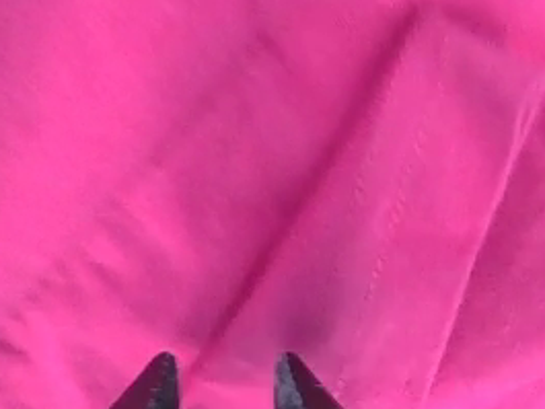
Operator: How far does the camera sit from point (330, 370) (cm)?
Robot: 16.2
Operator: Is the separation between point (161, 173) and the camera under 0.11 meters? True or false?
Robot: False
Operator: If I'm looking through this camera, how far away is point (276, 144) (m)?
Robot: 0.155
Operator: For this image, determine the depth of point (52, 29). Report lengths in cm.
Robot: 14.2
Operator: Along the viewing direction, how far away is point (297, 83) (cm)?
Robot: 15.3
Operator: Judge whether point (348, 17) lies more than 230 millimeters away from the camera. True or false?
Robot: False
